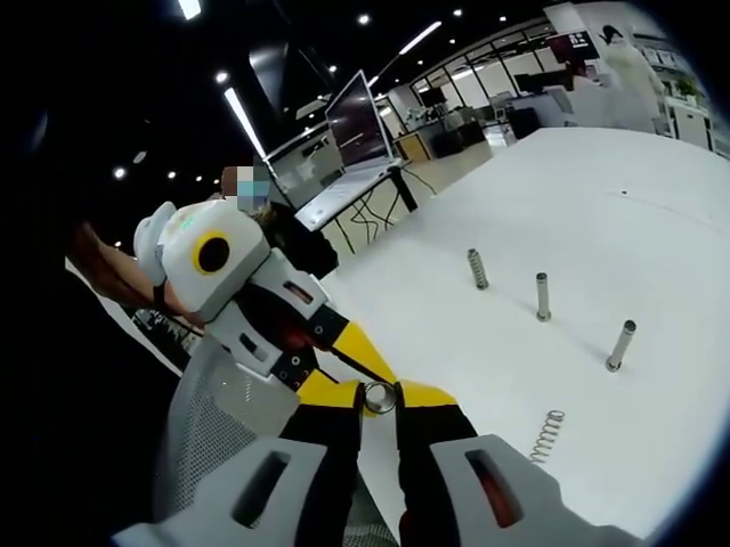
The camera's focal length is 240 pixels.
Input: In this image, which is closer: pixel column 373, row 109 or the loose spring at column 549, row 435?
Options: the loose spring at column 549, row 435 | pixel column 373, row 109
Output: the loose spring at column 549, row 435
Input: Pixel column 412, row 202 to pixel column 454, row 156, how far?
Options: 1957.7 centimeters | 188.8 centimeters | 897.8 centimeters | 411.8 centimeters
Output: 411.8 centimeters
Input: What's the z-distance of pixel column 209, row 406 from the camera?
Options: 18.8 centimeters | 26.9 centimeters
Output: 18.8 centimeters
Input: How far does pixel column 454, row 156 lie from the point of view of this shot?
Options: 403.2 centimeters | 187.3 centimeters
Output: 403.2 centimeters
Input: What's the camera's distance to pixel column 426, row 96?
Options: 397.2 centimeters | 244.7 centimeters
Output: 397.2 centimeters
